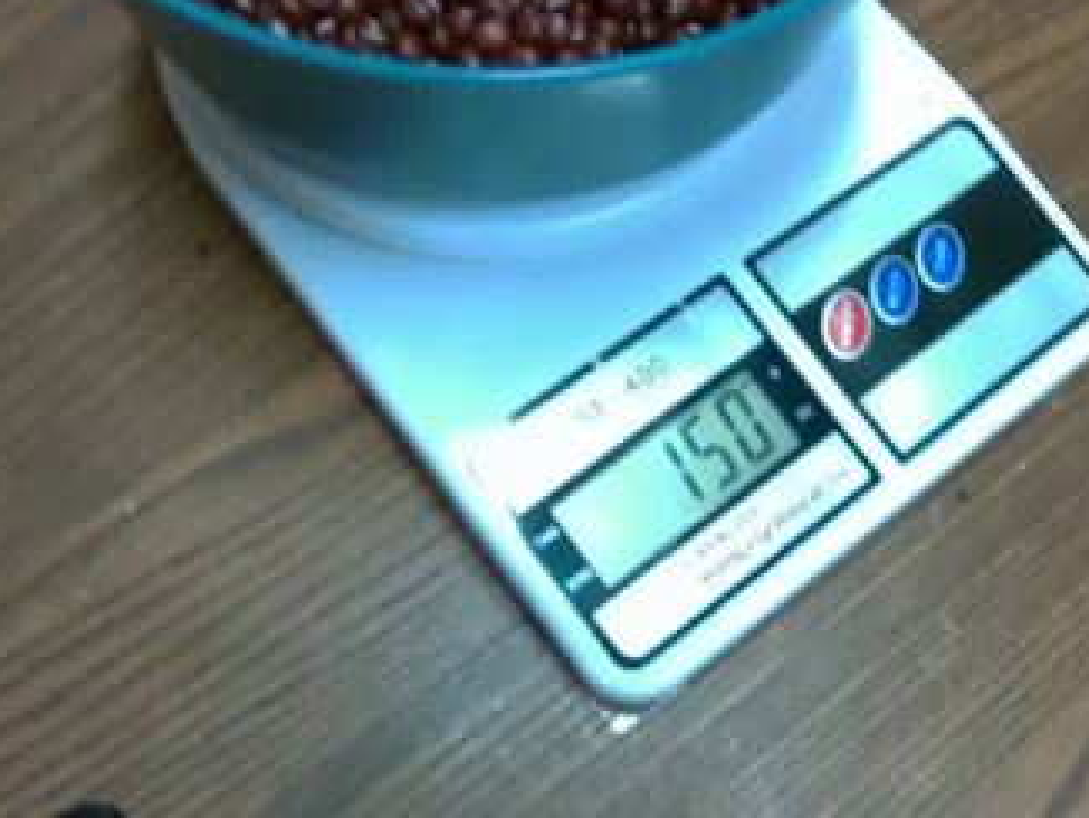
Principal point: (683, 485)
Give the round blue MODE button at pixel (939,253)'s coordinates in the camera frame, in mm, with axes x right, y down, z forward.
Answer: (58, -52, 244)
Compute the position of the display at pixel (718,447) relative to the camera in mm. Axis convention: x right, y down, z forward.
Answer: (7, -8, 225)
